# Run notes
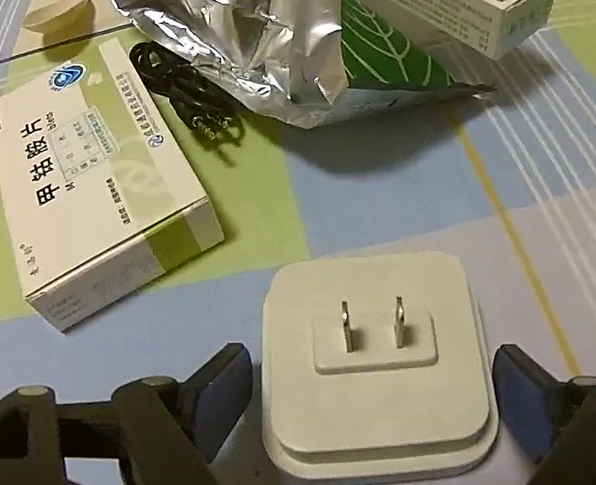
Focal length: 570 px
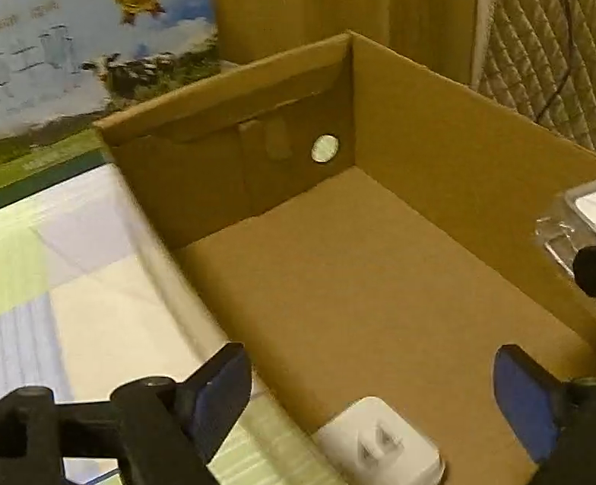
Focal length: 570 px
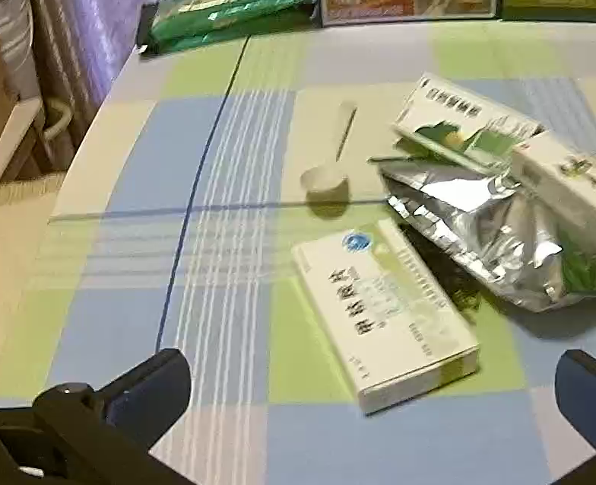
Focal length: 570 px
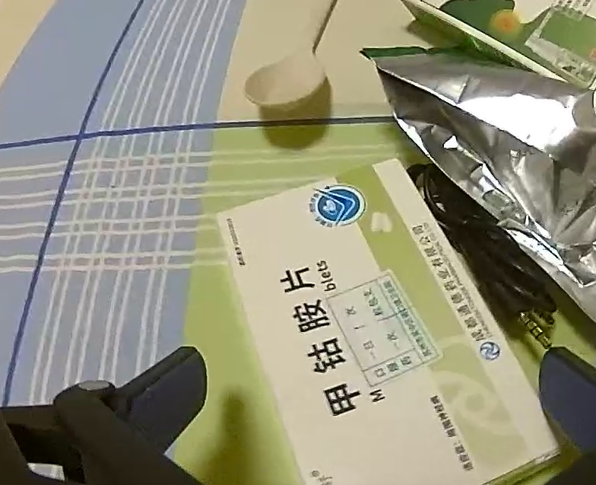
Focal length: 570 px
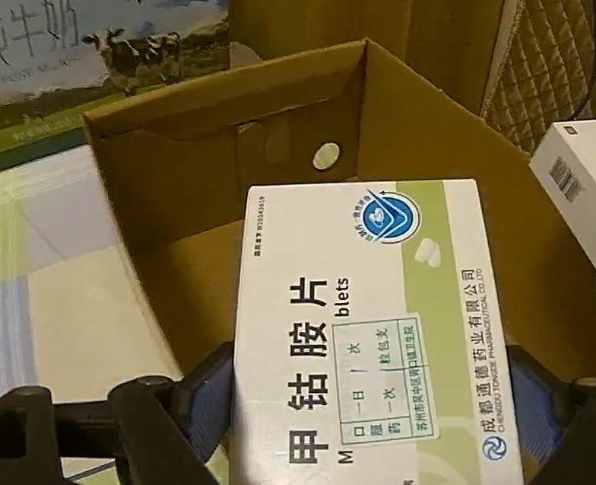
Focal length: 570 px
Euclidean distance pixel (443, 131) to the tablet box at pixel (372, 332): 24.7 cm
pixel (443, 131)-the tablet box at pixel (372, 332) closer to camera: The tablet box at pixel (372, 332)
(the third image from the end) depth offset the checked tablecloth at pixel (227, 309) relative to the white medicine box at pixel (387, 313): 4.9 cm
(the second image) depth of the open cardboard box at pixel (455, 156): 38.3 cm
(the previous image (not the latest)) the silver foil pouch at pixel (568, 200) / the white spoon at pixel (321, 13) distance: 18.4 cm
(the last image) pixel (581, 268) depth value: 28.2 cm
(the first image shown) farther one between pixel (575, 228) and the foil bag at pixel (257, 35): The foil bag at pixel (257, 35)
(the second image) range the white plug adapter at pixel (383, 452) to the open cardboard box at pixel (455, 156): 21.2 cm
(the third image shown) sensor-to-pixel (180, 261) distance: 40.5 cm
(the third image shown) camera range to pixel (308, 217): 42.4 cm
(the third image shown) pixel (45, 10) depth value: 145.9 cm
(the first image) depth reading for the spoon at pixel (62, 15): 27.7 cm
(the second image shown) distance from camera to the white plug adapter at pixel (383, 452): 26.8 cm
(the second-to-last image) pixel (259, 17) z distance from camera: 30.8 cm
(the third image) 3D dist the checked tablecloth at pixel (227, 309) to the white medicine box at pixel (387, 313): 10.9 cm
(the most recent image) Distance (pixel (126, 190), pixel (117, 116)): 5.8 cm
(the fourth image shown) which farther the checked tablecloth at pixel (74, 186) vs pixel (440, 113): The checked tablecloth at pixel (74, 186)
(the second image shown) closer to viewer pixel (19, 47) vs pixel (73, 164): Pixel (19, 47)
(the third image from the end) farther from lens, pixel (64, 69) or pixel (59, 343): Pixel (64, 69)
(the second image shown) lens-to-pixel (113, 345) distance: 38.5 cm
